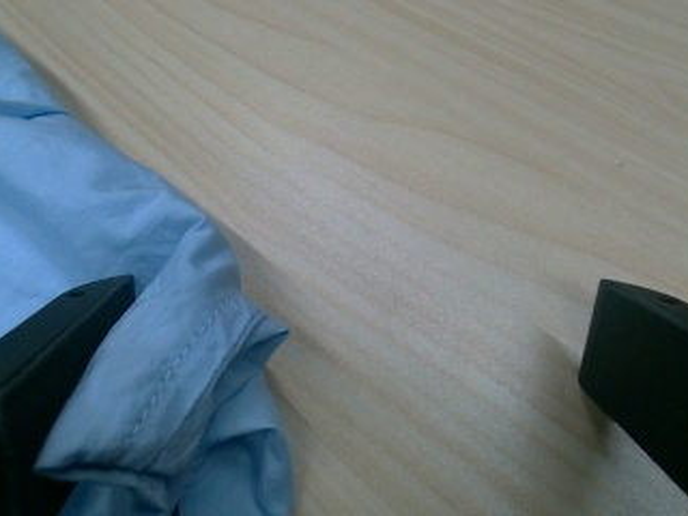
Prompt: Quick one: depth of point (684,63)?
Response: 0.147 m

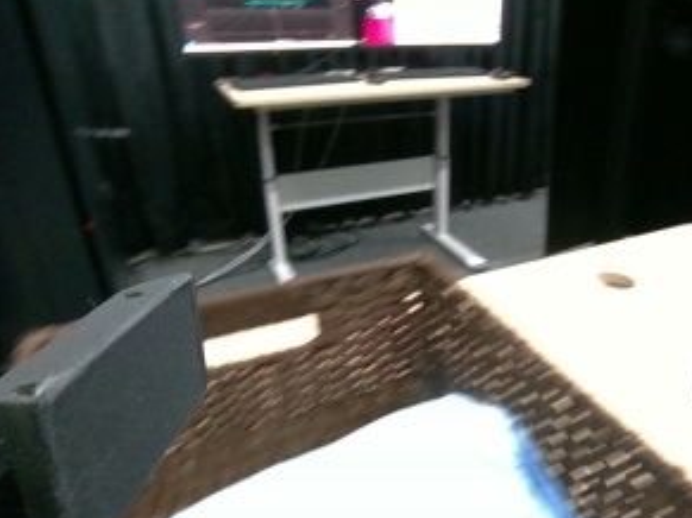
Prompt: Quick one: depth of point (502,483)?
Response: 0.256 m

